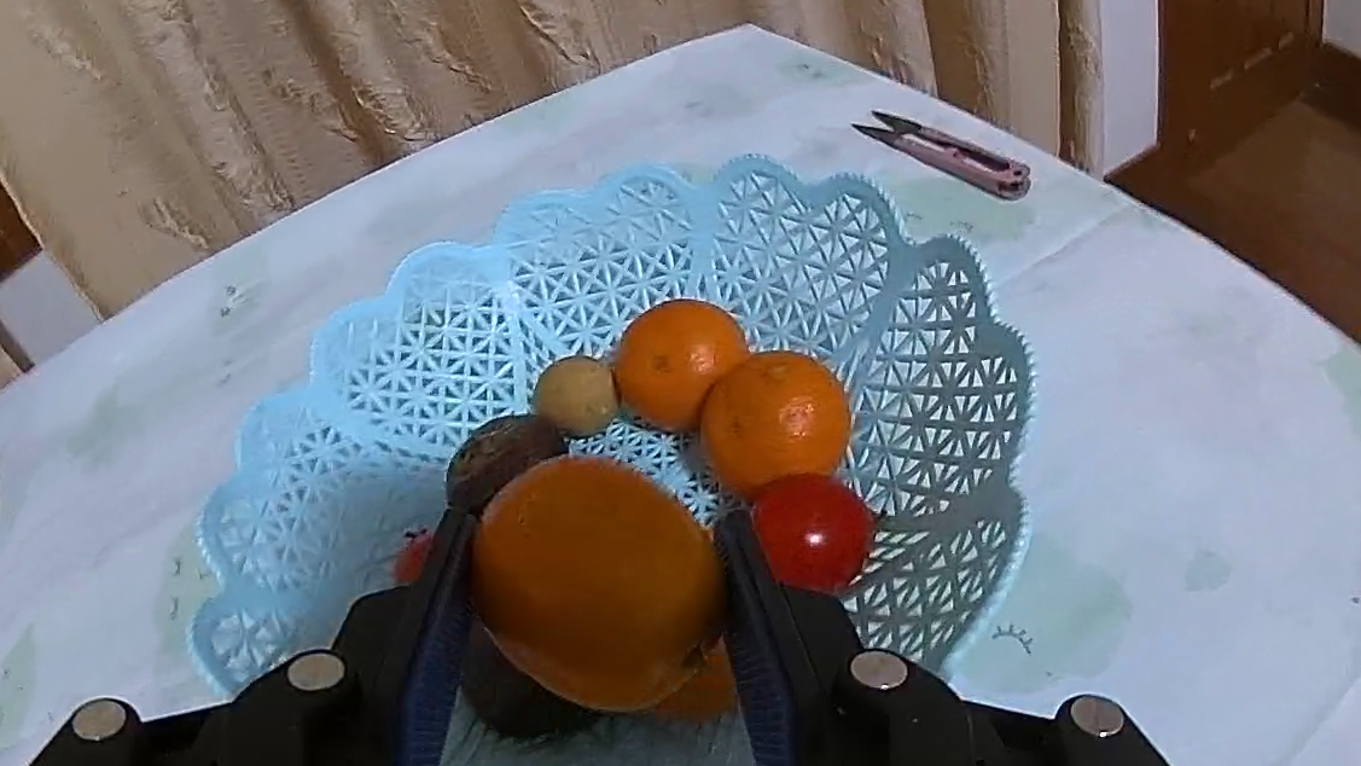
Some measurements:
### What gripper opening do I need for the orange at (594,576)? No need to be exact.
Maybe 4 cm.

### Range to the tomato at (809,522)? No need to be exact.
Looks like 15 cm.

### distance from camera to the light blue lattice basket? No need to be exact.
The depth is 23 cm.

